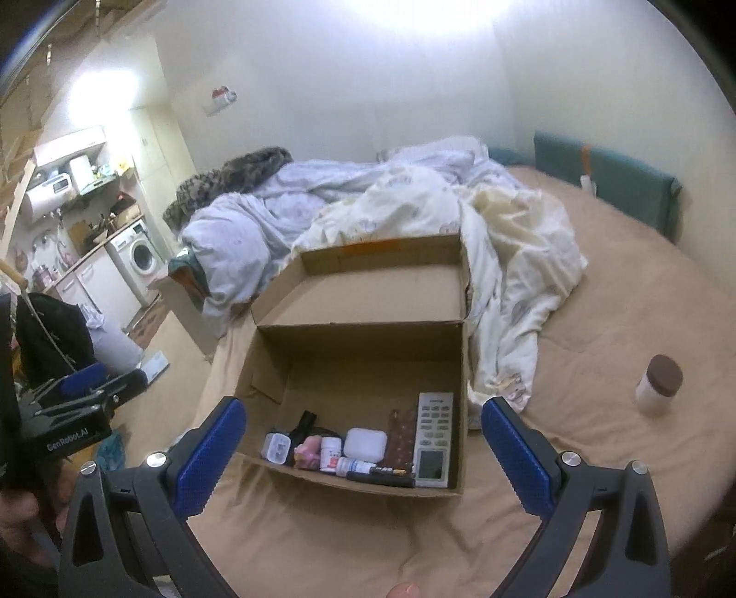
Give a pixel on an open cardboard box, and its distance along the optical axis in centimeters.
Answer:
[368,364], 42.0 centimeters

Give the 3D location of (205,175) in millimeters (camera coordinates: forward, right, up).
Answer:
(970, -698, 625)

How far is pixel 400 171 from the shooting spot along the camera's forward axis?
0.549m

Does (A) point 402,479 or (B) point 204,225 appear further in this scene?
(B) point 204,225

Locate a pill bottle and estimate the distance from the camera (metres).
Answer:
(331, 453), 0.337 metres

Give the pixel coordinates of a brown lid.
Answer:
(659, 384)

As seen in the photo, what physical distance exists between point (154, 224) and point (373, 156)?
2.544m

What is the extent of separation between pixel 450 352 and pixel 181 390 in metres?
1.445

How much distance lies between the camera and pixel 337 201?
0.878m

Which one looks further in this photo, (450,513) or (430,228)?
(430,228)

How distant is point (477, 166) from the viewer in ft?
2.815

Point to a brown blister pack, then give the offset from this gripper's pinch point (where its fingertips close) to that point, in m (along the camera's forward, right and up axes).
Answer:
(401,435), offset (0.205, 0.044, -0.110)

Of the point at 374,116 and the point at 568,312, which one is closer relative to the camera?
the point at 568,312

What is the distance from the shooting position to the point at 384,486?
0.277 metres

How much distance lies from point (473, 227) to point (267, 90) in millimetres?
1615

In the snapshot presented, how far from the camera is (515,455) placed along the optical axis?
0.257 feet

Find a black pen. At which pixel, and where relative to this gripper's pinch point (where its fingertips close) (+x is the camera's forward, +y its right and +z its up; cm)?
(382,479), offset (15.6, 1.7, -14.6)

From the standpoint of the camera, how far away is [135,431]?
3.453 feet

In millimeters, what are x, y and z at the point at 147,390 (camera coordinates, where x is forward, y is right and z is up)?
(1285, -1311, -431)

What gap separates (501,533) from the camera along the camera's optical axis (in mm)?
219

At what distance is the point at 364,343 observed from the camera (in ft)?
1.230

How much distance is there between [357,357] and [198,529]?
0.373m

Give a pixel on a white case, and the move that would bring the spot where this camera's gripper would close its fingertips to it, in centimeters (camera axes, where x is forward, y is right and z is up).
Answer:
(365, 444), offset (20.8, -0.3, -12.4)
